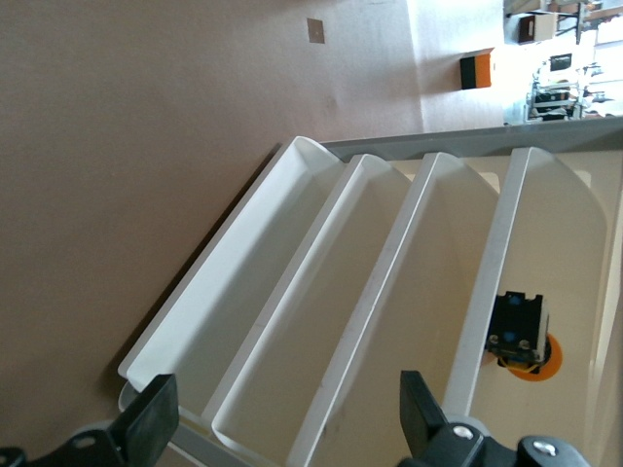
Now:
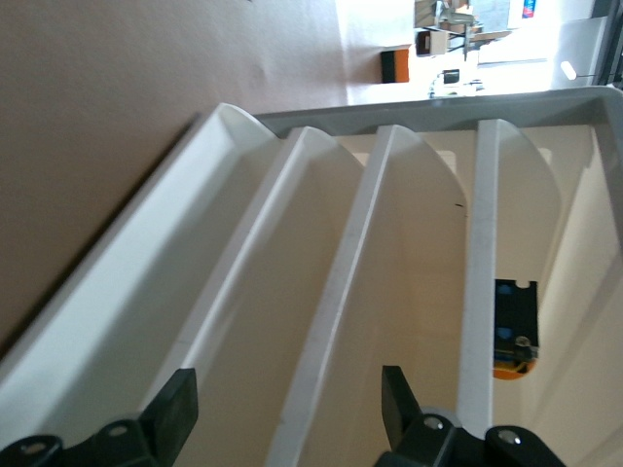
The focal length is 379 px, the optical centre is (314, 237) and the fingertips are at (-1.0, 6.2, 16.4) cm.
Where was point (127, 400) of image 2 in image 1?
[219, 366]
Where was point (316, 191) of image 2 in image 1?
[374, 203]
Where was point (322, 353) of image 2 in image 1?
[356, 340]
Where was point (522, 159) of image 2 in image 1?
[558, 181]
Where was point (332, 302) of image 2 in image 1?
[367, 302]
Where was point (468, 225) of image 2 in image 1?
[486, 243]
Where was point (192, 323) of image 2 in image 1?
[265, 312]
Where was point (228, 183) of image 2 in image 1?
[301, 199]
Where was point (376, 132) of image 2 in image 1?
[422, 159]
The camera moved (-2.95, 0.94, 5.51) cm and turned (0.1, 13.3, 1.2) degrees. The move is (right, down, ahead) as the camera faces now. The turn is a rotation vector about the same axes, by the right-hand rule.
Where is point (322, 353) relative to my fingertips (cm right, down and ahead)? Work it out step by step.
Match in image 1: (356, 340)
Lens distortion: small
With the camera's turn undone = (356, 340) rotated by (-0.1, -13.3, -1.2) degrees = (270, 341)
Shift in x = 270 - 322 = -52 px
Pixels from centre = 270 - 314 = -44 px
Depth = (focal length * move right - pixels from centre * move ahead) / shift = (379 * (-2.95) - (-44) * 5.51) / (-52) = (-1118.05 - (-242.44)) / (-52) = -875.61 / (-52) = 16.8 cm
Right of the camera = (x - centre x) * depth / focal length = (322 - 314) * 16.8 / 379 = 0.4 cm
Down from the camera = (y - centre y) * depth / focal length = (353 - 237) * 16.8 / 379 = 5.1 cm
From the fingertips = (right, down, depth) - fingertips = (0.4, 5.1, 16.8) - (-1.0, 6.2, 16.4) = (1.4, -1.1, 0.4) cm
Would the fingertips close on that exact spot? maybe
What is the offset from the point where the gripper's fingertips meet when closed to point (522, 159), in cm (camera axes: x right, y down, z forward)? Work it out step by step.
Match in image 1: (558, 181)
Lens distortion: small
With the camera's turn undone = (558, 181) rotated by (-0.1, -13.3, -1.2) degrees = (447, 184)
Shift in x = 447 - 522 = -75 px
Pixels from centre = 447 - 314 = 133 px
Depth = (focal length * move right - pixels from centre * move ahead) / shift = (379 * (-2.95) - 133 * 5.51) / (-75) = (-1118.05 - 732.83) / (-75) = -1850.88 / (-75) = 24.7 cm
Right of the camera ≈ 13.7 cm
Down from the camera ≈ -5.2 cm
From the fingertips = (right, down, depth) - fingertips = (13.7, -5.2, 24.7) - (-1.0, 6.2, 16.4) = (14.7, -11.4, 8.3) cm
Would the fingertips close on that exact spot? no
